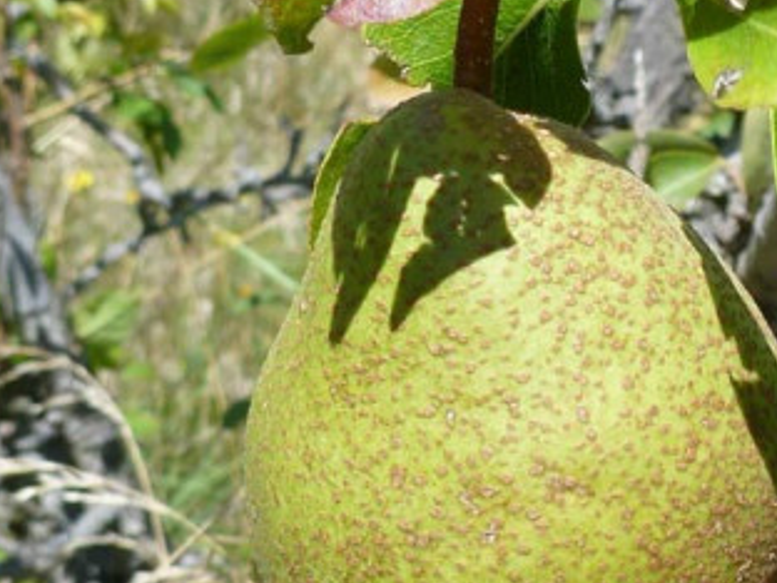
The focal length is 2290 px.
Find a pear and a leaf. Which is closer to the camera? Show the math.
Pear: pixel (516, 449), depth ≈ 30.3 cm
Leaf: pixel (516, 33), depth ≈ 34.9 cm
Compare the depths: 30.3 < 34.9
Closer to the camera: pear
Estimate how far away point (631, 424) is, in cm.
30.6
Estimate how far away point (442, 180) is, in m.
0.322
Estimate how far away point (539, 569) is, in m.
0.302
